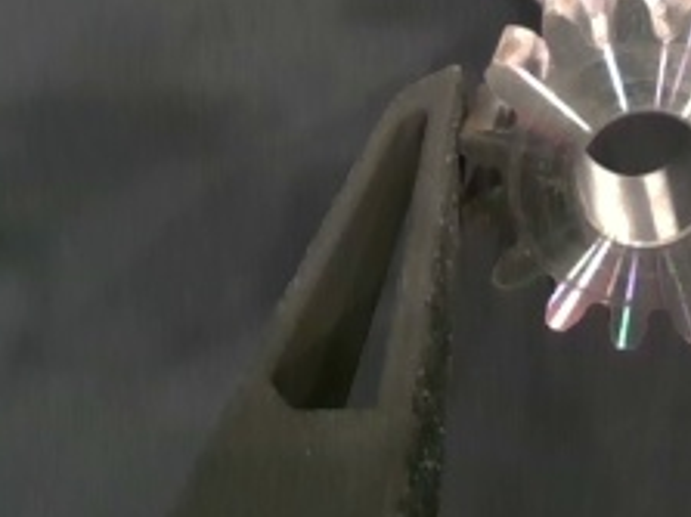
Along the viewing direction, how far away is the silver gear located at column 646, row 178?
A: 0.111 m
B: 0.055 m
A: 0.111 m
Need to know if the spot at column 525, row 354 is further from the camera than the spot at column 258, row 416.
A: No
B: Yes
B: Yes
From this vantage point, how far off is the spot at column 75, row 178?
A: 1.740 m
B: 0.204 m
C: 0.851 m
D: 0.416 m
B: 0.204 m
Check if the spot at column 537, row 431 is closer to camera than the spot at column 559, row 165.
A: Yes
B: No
B: No
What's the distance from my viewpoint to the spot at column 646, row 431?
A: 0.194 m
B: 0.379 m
A: 0.194 m
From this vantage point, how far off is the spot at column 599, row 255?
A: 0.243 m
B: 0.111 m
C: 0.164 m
B: 0.111 m
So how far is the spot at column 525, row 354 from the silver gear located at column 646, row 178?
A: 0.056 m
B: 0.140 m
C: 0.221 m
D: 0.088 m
D: 0.088 m
